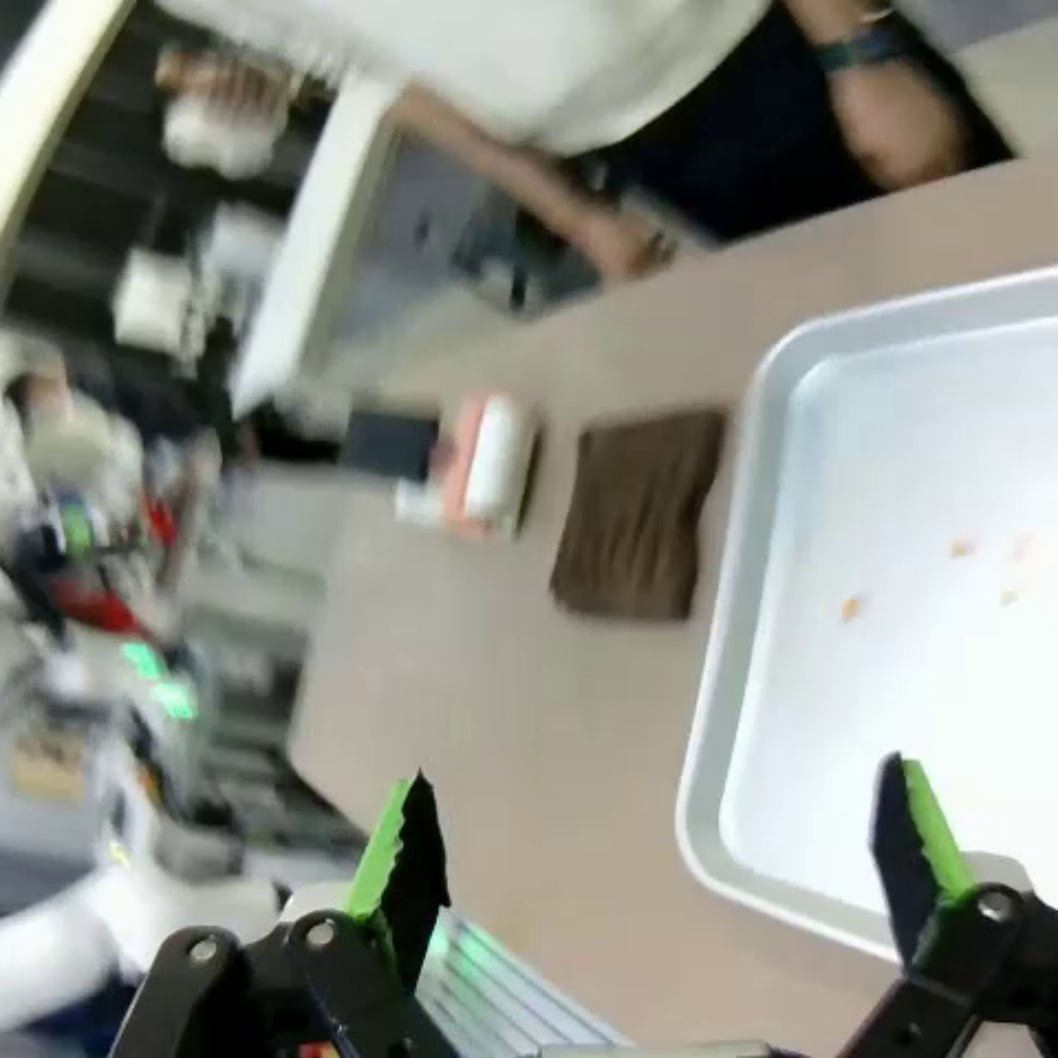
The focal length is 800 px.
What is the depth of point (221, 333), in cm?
487.6
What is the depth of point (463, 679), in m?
0.75
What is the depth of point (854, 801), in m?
0.39
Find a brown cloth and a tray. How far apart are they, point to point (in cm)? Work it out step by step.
Brown cloth: at (627, 560), depth ≈ 58.0 cm
Tray: at (964, 563), depth ≈ 36.7 cm
Gap across the image ≈ 14.6 cm
Depth gap = 58.0 - 36.7 = 21.3 cm
Total distance = √(gap across the image² + depth gap²) = √(14.6² + 21.3²) = 25.8 cm
